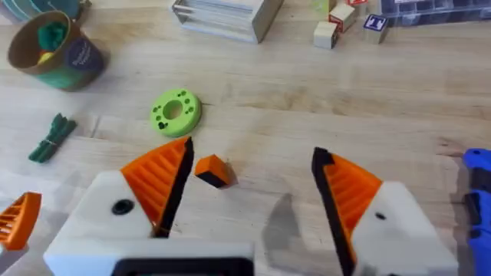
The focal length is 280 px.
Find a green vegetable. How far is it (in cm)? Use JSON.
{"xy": [52, 138], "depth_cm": 52.8}
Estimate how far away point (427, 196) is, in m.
0.351
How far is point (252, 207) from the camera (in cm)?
40.2
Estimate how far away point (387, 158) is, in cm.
38.1
